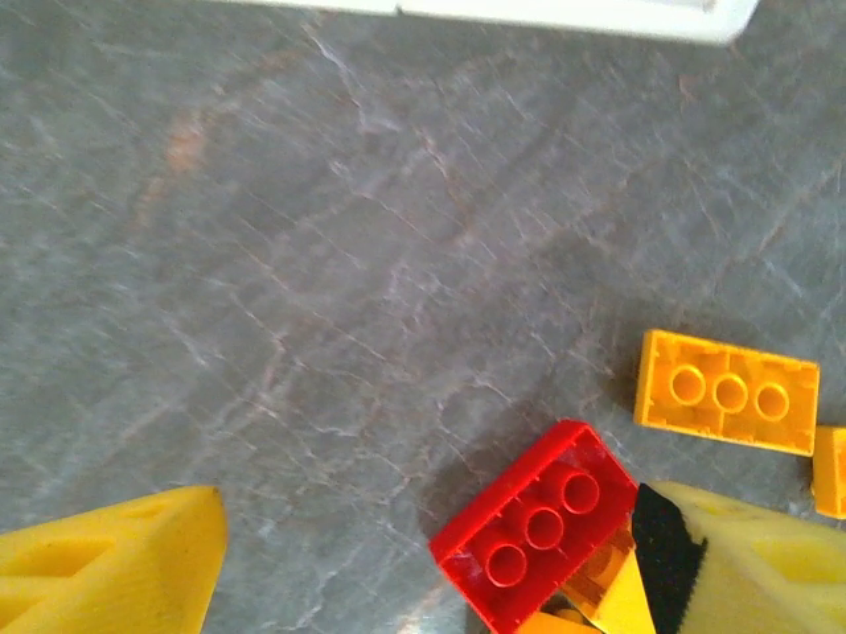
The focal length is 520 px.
Input: Consider two statements: the yellow brick @ (x=703, y=388) is to the right of the red lego @ (x=536, y=525), and the yellow brick @ (x=703, y=388) is to the left of the red lego @ (x=536, y=525). Which statement holds, the second claim or the first claim?
Output: the first claim
Input: In top-left-origin pixel coordinates, is the y of the yellow brick @ (x=703, y=388) minus the y of the red lego @ (x=536, y=525) positive or negative?
Output: negative
Input: If the photo were rotated 90 degrees clockwise, would the red lego @ (x=536, y=525) appear below or above the yellow brick @ (x=703, y=388)?
Output: above
Input: Would the white three-compartment tray @ (x=697, y=20) get closer to the centre if the camera's view shifted right?
Output: yes
